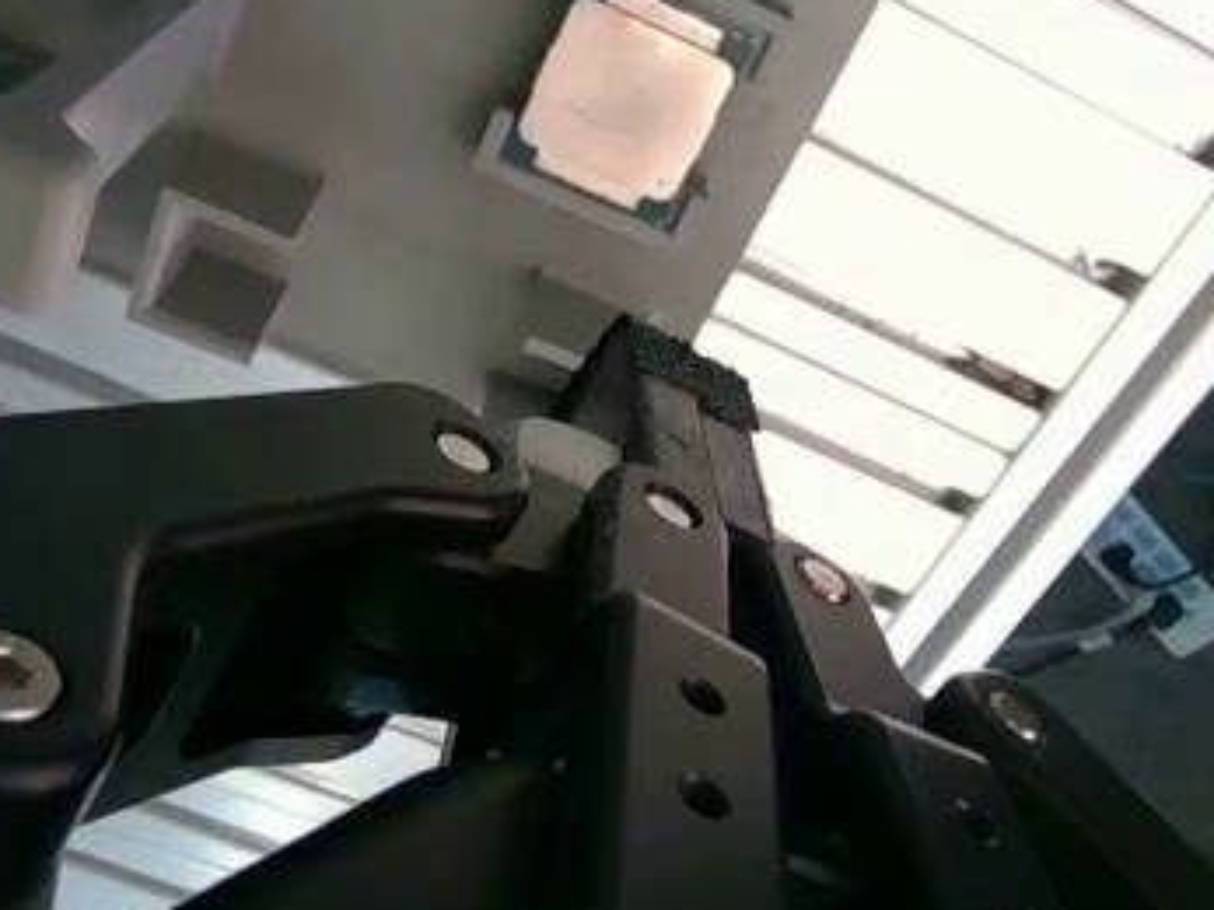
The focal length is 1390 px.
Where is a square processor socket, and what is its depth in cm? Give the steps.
Position in the image: (634, 82)
Edge pixels: (586, 190), (668, 8)
Apparent size = sqrt((668 - 586)^2 + (190 - 8)^2) = 200 px
Physical size ≈ 4.7 cm
Depth = focal length * physical size / apparent size = 1390 * 4.7 / 200 = 32.7 cm
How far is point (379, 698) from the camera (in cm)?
11.3
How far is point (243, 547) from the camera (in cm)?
9.5
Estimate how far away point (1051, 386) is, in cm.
38.9
